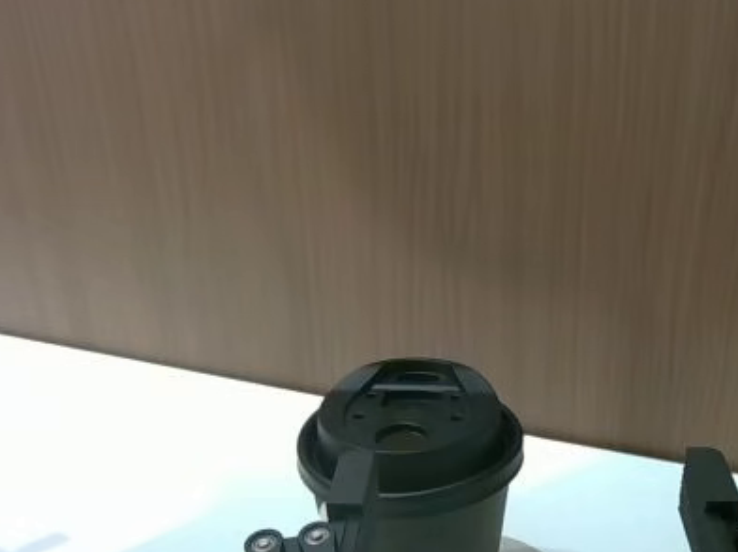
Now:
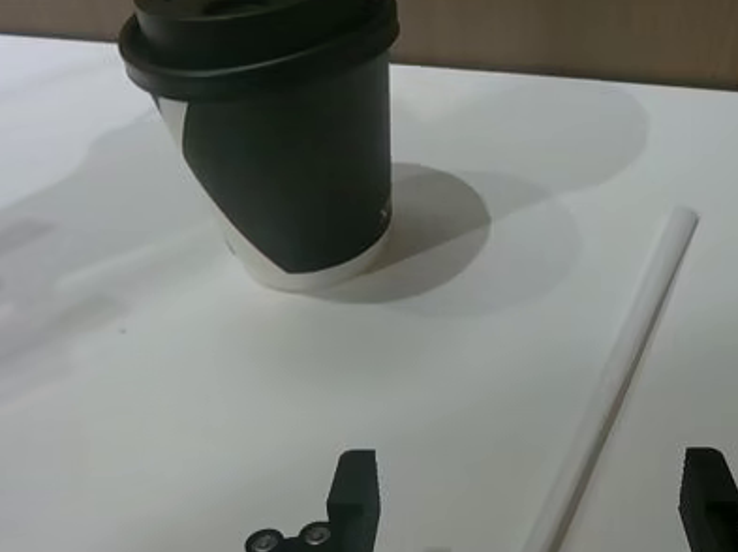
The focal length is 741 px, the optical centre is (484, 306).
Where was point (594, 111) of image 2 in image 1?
[666, 494]
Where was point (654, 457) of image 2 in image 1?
out of view
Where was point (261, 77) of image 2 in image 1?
[419, 500]
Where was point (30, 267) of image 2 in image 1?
out of view
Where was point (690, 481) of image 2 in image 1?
on the gripper
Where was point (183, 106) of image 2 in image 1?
hidden
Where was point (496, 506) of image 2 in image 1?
out of view
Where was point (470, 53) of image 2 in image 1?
[553, 426]
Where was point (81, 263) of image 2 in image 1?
out of view
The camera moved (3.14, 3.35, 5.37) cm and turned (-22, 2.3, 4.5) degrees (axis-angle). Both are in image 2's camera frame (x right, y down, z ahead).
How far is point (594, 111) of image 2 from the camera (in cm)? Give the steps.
Match in image 1: (666, 494)
Lens distortion: small
Corrected for the turn = (666, 494) rotated by (22, -2.3, -4.5) degrees = (634, 192)
Parallax in y = 192 - 111 = 81 px
Pixels from centre = 192 - 306 = -114 px
Depth = (focal length * move down - pixels from centre * move ahead) / parallax = (741 * 3.35 - (-114) * 5.37) / 81 = (2482.35 - (-612.18)) / 81 = 3094.53 / 81 = 38.2 cm
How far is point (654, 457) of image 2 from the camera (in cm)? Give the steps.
Match in image 1: out of view, so can't triangulate
Depth by eye: about 22.5 cm
